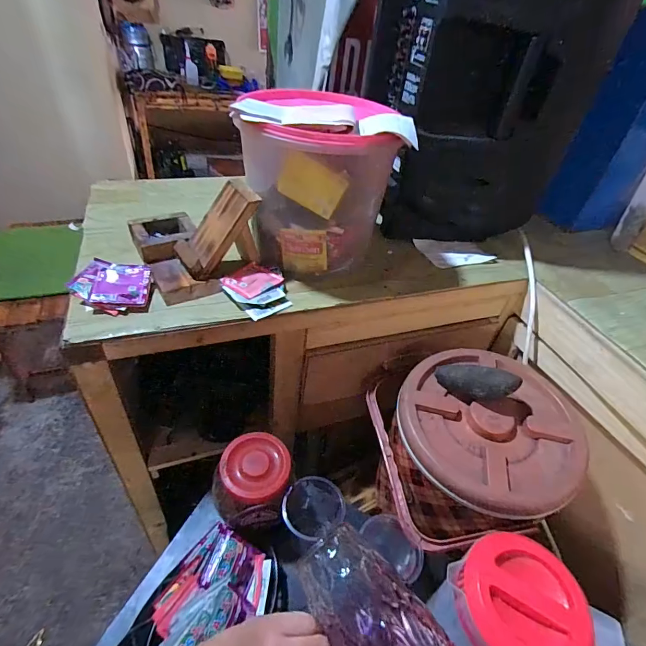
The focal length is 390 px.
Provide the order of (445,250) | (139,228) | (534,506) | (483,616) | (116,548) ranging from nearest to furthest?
(483,616), (534,506), (139,228), (445,250), (116,548)

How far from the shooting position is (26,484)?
1.24 meters

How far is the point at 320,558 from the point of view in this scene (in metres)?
0.31

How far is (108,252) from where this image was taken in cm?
67.2

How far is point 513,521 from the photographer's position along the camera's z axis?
20.39 inches

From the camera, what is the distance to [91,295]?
54.7cm

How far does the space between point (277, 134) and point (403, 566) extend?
59.3 cm

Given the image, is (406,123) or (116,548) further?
(116,548)

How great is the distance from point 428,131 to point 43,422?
1.57 meters

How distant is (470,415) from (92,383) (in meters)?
0.56

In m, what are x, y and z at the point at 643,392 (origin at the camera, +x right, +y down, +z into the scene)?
(0.472, 0.102, 0.568)

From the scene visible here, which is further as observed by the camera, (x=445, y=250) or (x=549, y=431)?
(x=445, y=250)

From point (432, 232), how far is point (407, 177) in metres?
0.13

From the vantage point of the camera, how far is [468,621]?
1.282ft

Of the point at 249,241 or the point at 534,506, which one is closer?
the point at 534,506

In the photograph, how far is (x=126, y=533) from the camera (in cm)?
116.3

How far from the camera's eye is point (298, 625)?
0.30m

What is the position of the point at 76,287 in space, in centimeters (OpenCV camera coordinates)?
(-36.2, -5.2, 56.6)

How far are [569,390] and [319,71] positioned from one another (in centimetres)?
97.0

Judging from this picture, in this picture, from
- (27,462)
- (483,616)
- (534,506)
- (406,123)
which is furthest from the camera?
(27,462)

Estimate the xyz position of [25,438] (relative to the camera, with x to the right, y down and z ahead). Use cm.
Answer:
(-103.7, 40.1, 134.4)

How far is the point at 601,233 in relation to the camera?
2.839 ft

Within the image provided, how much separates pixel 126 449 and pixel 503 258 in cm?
81.5
